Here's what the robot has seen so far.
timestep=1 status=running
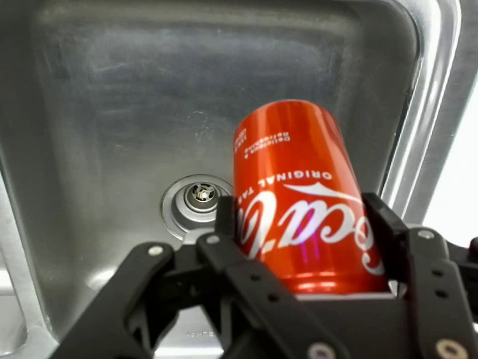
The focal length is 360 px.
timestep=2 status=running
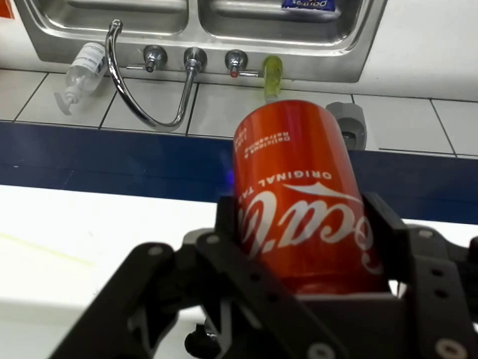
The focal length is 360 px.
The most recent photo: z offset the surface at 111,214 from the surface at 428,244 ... 185mm
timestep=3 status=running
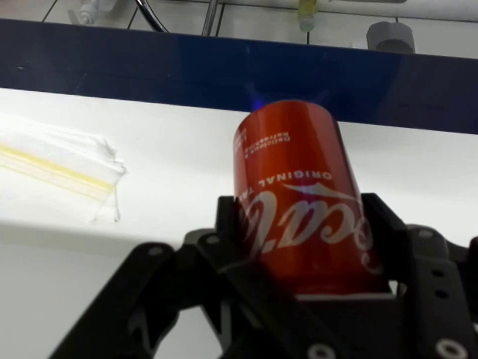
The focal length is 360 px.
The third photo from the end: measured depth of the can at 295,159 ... 150mm
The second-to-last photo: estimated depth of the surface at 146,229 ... 314mm
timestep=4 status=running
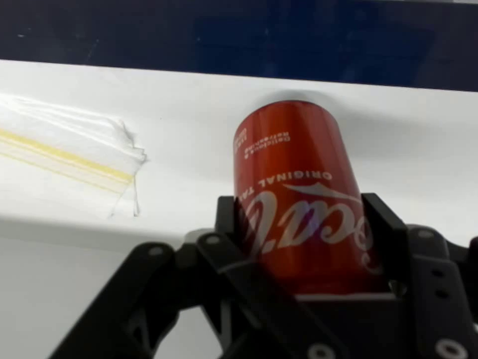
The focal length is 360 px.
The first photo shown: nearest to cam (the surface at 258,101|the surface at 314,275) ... The surface at 314,275
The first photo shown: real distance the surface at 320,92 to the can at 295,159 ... 307mm
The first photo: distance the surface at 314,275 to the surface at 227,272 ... 37mm
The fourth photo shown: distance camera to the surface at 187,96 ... 207mm
